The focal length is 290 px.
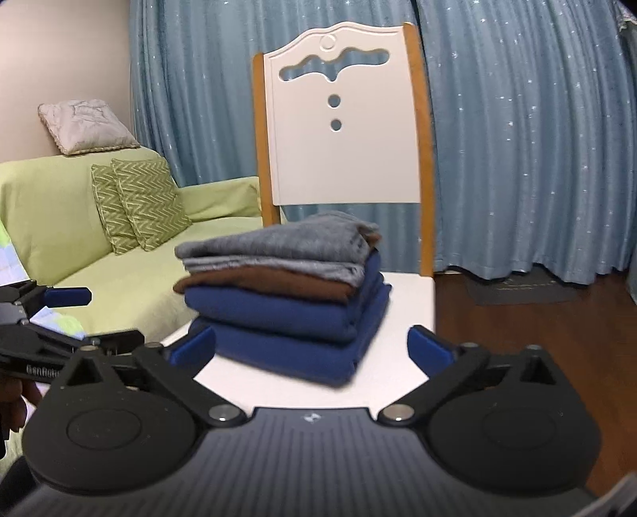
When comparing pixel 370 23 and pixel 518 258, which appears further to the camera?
pixel 518 258

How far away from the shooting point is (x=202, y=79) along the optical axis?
1.285 metres

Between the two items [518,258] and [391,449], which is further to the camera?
[518,258]

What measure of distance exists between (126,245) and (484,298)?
5.092 ft

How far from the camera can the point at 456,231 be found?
4.524 ft

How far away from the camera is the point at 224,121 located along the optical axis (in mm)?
1377

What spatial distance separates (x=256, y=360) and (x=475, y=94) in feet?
4.573

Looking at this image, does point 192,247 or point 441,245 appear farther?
point 441,245

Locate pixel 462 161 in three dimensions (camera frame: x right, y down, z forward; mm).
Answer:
(706, -445, 1241)

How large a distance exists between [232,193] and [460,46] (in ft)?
4.174

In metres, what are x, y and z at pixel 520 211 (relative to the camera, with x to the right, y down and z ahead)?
(1.040, -0.219, 1.222)

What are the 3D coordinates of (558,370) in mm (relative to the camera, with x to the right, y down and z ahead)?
(73, 34, 61)

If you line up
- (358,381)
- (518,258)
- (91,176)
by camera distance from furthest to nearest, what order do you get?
1. (518,258)
2. (91,176)
3. (358,381)

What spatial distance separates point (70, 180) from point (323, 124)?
0.930m

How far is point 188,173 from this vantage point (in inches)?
57.99

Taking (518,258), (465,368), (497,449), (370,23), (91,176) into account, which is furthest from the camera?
(518,258)

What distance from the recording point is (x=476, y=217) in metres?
1.304

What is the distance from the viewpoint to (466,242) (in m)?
1.389

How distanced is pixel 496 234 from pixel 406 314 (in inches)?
43.97

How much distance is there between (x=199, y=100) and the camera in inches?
52.61

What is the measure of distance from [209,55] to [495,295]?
1854 mm

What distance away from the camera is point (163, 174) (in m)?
1.130

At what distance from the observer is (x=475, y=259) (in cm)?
136.5
